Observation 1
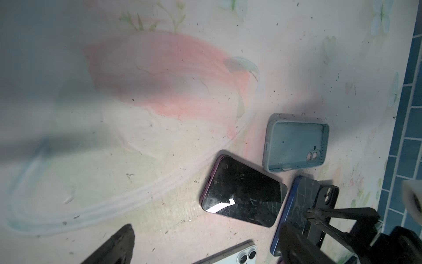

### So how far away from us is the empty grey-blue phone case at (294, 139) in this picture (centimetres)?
24.3 cm

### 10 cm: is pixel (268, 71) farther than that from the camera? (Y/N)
Y

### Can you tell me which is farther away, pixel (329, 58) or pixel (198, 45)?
Pixel (329, 58)

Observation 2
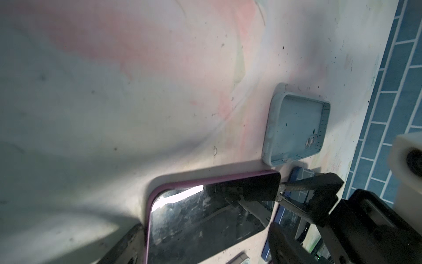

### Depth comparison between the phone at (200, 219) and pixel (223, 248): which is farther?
Pixel (223, 248)

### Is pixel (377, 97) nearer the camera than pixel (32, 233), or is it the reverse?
Pixel (32, 233)

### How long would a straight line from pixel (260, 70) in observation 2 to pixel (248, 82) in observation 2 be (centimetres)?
1.8 cm

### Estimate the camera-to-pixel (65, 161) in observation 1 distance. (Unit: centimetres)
12.2 cm

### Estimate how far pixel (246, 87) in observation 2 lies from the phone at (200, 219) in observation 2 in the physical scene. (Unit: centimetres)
10.8 cm

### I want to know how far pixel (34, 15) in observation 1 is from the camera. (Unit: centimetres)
10.1 cm

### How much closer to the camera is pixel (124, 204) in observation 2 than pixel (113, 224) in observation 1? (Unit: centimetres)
5.9 cm

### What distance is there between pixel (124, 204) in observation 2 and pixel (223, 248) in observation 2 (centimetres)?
11.2 cm

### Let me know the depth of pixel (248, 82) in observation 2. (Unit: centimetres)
12.3 cm

